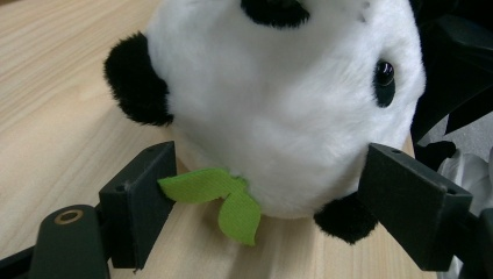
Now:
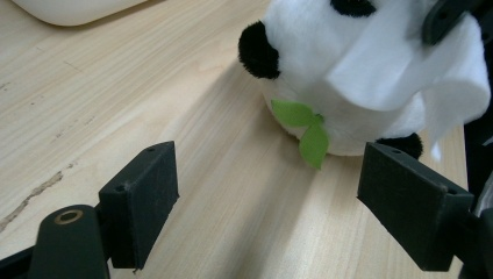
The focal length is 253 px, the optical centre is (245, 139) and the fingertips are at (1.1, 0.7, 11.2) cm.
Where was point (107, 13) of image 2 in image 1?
out of view
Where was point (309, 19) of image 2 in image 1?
[209, 30]
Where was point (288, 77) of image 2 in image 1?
[186, 124]
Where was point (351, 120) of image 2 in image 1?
[288, 186]
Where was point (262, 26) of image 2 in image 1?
[143, 41]
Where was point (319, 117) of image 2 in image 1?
[241, 181]
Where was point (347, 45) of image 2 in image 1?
[268, 75]
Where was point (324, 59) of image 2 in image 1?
[237, 98]
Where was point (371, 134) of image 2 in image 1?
[318, 199]
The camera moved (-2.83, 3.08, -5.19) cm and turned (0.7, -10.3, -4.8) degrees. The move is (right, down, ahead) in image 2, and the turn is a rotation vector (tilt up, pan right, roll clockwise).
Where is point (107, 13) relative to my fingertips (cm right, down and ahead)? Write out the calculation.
Match in image 1: out of view, so can't triangulate
Depth ≈ 22.3 cm
Right of the camera ≈ -12.3 cm
Down from the camera ≈ -11.2 cm
Offset = (right, down, depth) − fingertips = (-12.3, -11.2, 22.3) − (1.1, 0.7, 11.2) = (-13.4, -11.9, 11.1) cm
Between the fingers? no
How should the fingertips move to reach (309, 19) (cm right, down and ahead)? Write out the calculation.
Match in image 1: (209, 30)
Lens distortion: small
With the camera's turn undone = (209, 30) rotated by (-0.7, 10.3, 4.8) degrees = (264, 34)
Parallax in x = 264 − 309 = -45 px
Pixels from centre = 264 − 245 = 19 px
Depth = (focal length × move right − pixels from centre × move ahead) / parallax = (253 × (-2.83) − 19 × (-5.19)) / (-45) = (-715.99 − (-98.61)) / (-45) = -617.38 / (-45) = 13.7 cm
Right of the camera = (x − centre x) × depth / focal length = (309 − 245) × 13.7 / 253 = 3.5 cm
Down from the camera = (y − centre y) × depth / focal length = (19 − 139) × 13.7 / 253 = -6.5 cm
Offset = (right, down, depth) − fingertips = (3.5, -6.5, 13.7) − (1.1, 0.7, 11.2) = (2.4, -7.2, 2.5) cm
Between the fingers? no
